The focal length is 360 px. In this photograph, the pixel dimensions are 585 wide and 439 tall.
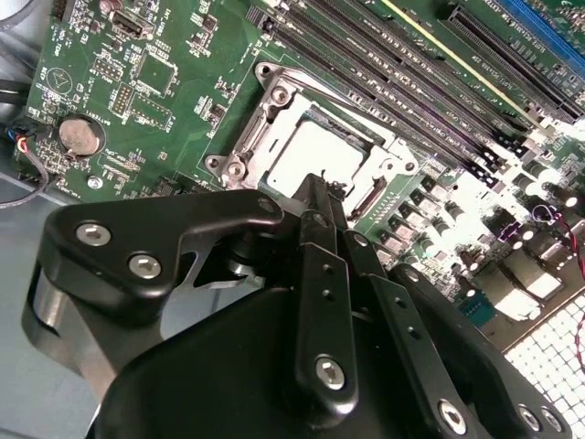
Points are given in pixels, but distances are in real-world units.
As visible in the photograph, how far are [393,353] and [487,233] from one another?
0.18m

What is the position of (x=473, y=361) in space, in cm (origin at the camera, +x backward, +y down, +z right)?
(-9.1, 3.7, 4.6)

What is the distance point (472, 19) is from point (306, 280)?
0.15 metres

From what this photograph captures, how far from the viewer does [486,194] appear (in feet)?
0.70

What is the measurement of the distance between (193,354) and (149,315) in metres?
0.01

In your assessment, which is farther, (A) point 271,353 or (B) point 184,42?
(B) point 184,42

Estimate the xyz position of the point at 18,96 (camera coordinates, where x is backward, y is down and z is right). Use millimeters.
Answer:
(-191, -65, -146)

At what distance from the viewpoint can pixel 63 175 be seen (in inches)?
7.99

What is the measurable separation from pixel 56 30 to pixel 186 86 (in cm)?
6.3

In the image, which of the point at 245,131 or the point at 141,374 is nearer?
the point at 141,374

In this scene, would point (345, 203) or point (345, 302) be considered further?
point (345, 203)

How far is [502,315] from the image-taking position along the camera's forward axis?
238mm

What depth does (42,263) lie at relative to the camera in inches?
2.78

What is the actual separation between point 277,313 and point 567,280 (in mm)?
213

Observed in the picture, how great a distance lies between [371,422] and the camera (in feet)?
0.21

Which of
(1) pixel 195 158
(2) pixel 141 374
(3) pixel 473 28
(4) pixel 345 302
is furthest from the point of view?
(1) pixel 195 158

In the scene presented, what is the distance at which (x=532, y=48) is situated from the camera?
0.17 metres

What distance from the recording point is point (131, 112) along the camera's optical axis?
0.19 meters

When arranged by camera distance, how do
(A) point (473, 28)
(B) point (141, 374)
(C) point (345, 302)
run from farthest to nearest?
(A) point (473, 28)
(C) point (345, 302)
(B) point (141, 374)

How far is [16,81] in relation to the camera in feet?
0.63

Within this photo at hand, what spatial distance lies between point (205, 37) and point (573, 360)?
0.25m

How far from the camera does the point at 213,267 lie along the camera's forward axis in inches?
4.20

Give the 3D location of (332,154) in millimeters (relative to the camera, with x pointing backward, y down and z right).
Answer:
(-191, -34, 22)
